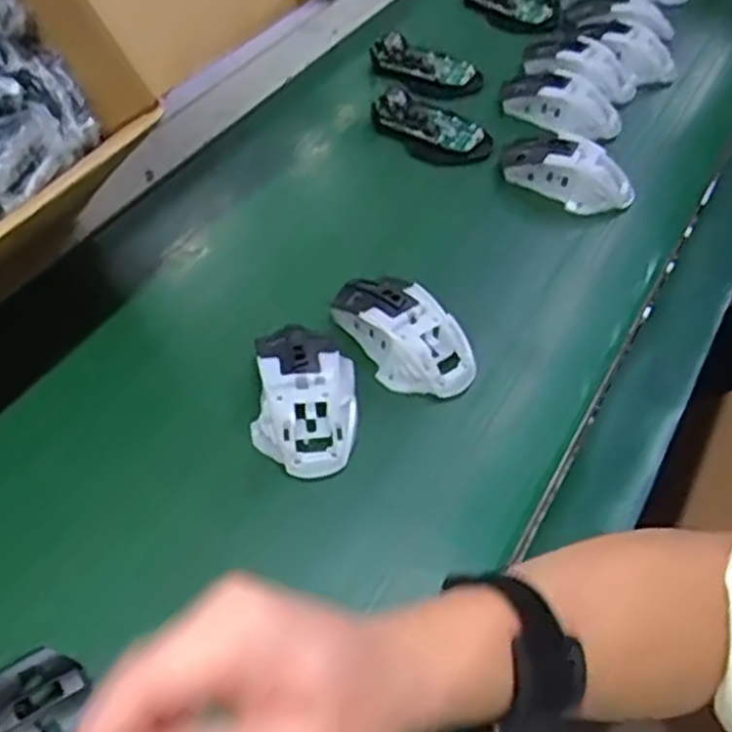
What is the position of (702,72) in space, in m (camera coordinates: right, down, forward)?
(0.329, -0.286, 0.782)

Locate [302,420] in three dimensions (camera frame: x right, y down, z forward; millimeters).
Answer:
(-40, 34, 478)

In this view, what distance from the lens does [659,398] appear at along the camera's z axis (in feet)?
1.73

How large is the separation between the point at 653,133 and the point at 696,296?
328 millimetres

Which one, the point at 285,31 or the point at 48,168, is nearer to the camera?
the point at 48,168

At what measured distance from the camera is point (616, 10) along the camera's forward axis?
2.702 ft

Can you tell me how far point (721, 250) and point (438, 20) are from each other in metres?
0.47

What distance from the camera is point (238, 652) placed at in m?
0.26

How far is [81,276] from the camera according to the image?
88.3 cm

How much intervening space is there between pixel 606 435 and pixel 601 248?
237 millimetres

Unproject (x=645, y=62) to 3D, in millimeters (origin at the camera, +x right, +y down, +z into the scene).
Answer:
(270, -291, 772)

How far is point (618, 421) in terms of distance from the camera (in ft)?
1.68

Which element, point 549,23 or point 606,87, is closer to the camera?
point 606,87

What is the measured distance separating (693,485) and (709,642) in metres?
0.71

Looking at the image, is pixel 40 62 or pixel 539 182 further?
pixel 539 182

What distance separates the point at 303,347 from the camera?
0.50 meters

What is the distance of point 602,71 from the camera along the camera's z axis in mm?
740

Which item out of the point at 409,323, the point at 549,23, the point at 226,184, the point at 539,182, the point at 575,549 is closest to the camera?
the point at 575,549

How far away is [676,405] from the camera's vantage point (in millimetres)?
517

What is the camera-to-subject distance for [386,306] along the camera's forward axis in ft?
1.72

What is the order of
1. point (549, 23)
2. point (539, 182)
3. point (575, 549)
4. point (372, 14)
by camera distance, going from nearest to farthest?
point (575, 549) < point (539, 182) < point (549, 23) < point (372, 14)

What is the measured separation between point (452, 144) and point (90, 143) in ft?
1.05

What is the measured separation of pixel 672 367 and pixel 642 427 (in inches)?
2.71
